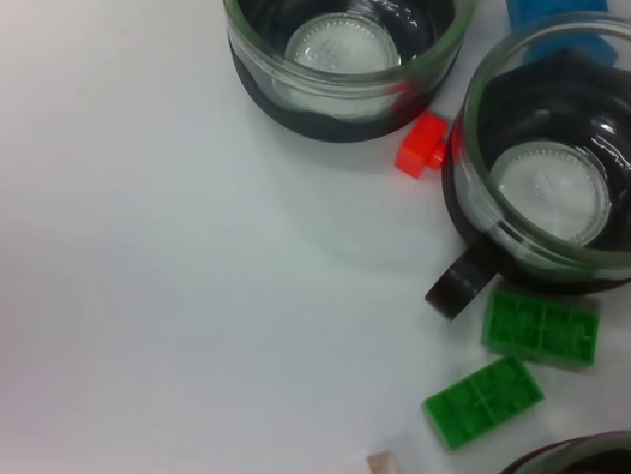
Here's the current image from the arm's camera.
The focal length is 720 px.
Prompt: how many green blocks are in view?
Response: two

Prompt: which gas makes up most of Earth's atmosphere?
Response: nitrogen

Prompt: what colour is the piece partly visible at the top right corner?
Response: blue

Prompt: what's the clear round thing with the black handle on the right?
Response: a glass cup

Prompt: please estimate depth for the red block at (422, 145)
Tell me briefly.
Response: The red block at (422, 145) sits 9.4 in from the camera.

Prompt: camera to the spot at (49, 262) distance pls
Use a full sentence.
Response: The photo places the spot at (49, 262) at a depth of 9.3 in.

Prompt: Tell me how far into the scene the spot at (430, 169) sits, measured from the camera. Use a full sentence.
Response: The distance from the camera to the spot at (430, 169) is 9.8 in.

